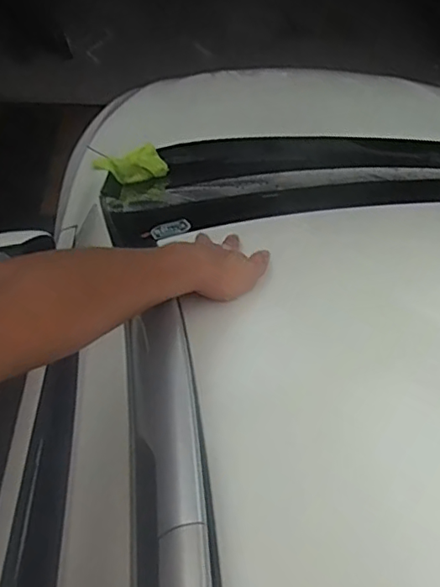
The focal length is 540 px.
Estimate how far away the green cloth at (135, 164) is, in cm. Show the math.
Edges: (94, 169), (159, 154)
Real span ≈ 18.3 cm
Apparent span = √((159 - 94)² + (169 - 154)²) = 67 px
Distance from the camera = focal length × real span / apparent span = 540 × 18.3 / 67 = 147.5 cm
